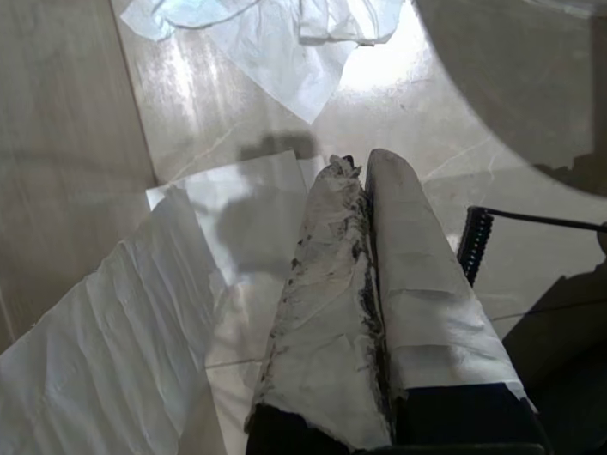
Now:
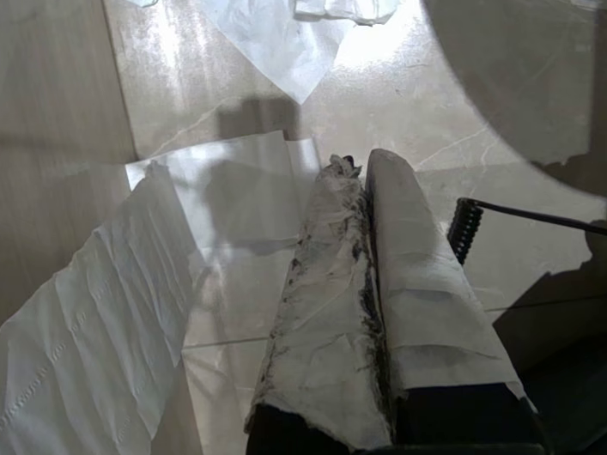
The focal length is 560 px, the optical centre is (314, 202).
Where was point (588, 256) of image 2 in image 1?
[602, 258]
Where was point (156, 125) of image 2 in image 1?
[174, 152]
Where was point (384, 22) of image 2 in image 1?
[385, 42]
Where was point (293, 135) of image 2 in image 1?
[304, 154]
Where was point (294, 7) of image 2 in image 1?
[299, 32]
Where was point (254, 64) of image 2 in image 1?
[264, 89]
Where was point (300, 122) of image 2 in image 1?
[310, 141]
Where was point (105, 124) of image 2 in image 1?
[125, 153]
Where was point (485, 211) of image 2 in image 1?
[495, 218]
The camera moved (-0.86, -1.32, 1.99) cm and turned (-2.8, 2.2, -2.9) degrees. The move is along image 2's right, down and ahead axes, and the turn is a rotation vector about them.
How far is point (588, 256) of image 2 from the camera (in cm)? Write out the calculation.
Match in image 1: (602, 258)
Lens distortion: small
With the camera's turn undone = (602, 258) rotated by (2.8, -2.2, 2.9) degrees = (572, 243)
Shift in x = 572 - 588 = -16 px
Pixels from centre = 572 - 314 = 258 px
Depth = (focal length * move right - pixels from centre * move ahead) / shift = (560 * (-0.86) - 258 * 1.99) / (-16) = (-481.6 - 513.42) / (-16) = -995.02 / (-16) = 62.2 cm
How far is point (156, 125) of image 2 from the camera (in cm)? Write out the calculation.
Match in image 1: (174, 152)
Lens distortion: small
With the camera's turn undone = (174, 152) rotated by (2.8, -2.2, 2.9) degrees = (153, 116)
Shift in y = 116 - 125 = -9 px, too small to triangulate
Estimated depth ≈ 58.9 cm
